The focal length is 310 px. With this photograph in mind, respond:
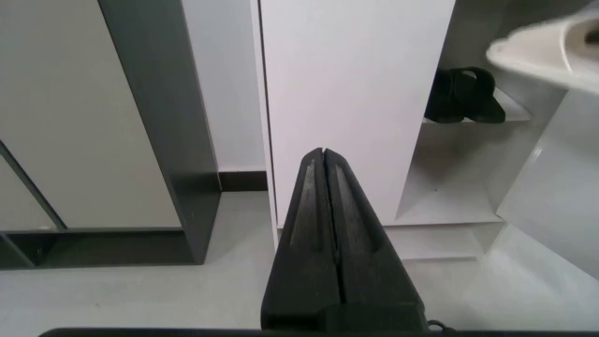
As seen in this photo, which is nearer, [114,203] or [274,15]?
[274,15]

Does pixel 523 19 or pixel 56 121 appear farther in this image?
pixel 523 19

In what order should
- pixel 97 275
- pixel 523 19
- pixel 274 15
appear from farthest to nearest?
pixel 97 275, pixel 523 19, pixel 274 15

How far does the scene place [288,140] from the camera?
1.593 feet

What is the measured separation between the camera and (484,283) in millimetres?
677

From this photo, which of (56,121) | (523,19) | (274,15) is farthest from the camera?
(523,19)

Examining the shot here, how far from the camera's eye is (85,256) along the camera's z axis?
2.298 feet

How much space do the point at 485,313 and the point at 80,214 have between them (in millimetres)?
820

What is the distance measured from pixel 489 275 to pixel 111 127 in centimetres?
79.8

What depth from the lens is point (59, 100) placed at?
1.422 ft

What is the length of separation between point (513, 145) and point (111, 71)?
2.244 ft

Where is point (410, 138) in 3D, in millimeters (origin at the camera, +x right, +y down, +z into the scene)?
(178, -55, 493)

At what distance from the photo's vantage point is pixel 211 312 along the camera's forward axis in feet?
2.085

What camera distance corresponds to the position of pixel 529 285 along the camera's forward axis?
2.199ft

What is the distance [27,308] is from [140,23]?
0.634m

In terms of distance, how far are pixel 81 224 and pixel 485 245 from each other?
2.752 feet

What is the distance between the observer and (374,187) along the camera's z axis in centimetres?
55.9

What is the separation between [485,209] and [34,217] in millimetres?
897

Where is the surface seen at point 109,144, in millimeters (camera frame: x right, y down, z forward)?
(-292, -43, 481)

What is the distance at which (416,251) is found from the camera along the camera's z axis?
71.4 centimetres

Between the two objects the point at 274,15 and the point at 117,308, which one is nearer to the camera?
the point at 274,15

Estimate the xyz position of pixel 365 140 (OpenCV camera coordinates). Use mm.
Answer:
(107, -50, 493)

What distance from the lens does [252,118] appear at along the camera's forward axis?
29.32 inches
